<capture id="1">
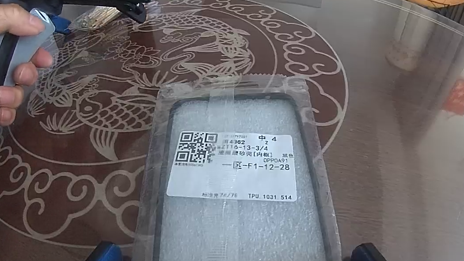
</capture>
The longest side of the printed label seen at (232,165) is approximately 5.8 cm.
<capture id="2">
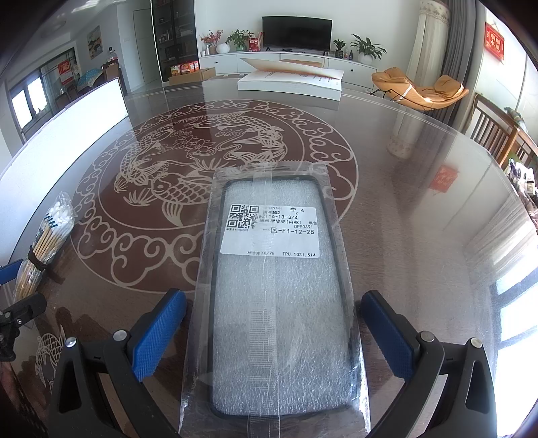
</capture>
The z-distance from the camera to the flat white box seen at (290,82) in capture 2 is 31.7 cm.
